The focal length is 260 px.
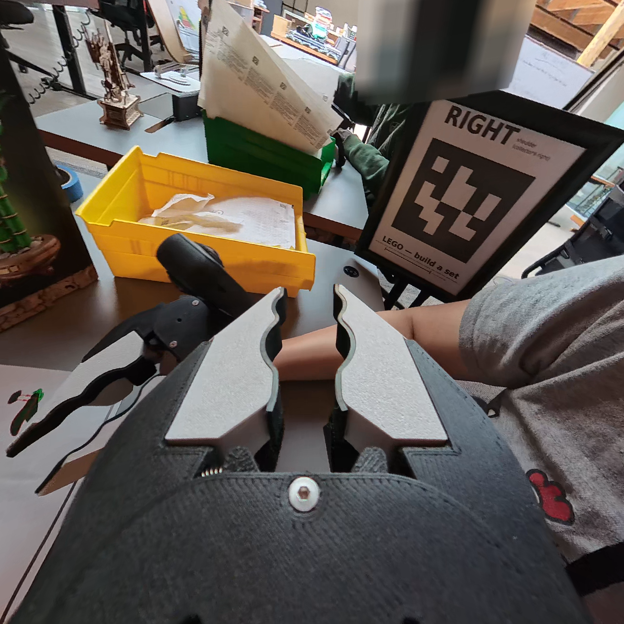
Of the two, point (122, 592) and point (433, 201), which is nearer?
point (122, 592)

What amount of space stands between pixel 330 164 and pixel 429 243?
0.41 meters

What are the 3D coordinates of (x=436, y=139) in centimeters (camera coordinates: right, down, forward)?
(18.6, -25.7, 39.0)

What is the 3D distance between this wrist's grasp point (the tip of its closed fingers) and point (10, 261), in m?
0.32

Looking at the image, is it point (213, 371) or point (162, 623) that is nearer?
point (162, 623)

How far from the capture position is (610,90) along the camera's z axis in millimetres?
4402

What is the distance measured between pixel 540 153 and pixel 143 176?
592mm

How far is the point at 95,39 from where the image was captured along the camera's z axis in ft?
1.73

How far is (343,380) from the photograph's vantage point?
79mm

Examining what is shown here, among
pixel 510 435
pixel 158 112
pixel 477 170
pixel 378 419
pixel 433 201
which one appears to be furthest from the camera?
pixel 158 112

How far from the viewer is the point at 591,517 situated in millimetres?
178

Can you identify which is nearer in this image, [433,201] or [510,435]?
[510,435]

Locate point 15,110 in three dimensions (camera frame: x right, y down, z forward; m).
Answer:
(-0.243, -0.165, 0.214)

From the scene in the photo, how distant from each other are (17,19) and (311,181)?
279.2cm

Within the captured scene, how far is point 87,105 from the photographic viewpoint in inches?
25.51

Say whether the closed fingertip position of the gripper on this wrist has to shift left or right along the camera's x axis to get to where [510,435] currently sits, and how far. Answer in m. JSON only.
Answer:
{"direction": "right", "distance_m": 0.184}

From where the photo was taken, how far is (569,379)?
0.698ft

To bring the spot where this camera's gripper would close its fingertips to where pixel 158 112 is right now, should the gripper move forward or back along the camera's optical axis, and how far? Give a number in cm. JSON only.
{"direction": "forward", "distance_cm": 59.8}

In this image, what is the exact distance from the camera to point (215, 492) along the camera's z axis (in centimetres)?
5.1

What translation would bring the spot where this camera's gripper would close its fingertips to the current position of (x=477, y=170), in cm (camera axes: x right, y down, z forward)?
(24.5, -19.4, 23.4)

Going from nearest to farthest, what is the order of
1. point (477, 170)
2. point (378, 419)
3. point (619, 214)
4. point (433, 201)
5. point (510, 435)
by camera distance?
point (378, 419), point (510, 435), point (477, 170), point (433, 201), point (619, 214)

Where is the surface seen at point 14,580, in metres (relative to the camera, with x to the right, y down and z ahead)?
(-0.206, 0.186, 0.181)

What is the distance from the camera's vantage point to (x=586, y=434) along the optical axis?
0.20 meters

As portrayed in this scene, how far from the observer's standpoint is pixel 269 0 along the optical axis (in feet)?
15.51

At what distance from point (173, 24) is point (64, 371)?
1093 mm

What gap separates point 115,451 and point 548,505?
0.29 meters

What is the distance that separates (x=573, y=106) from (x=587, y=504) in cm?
65.5
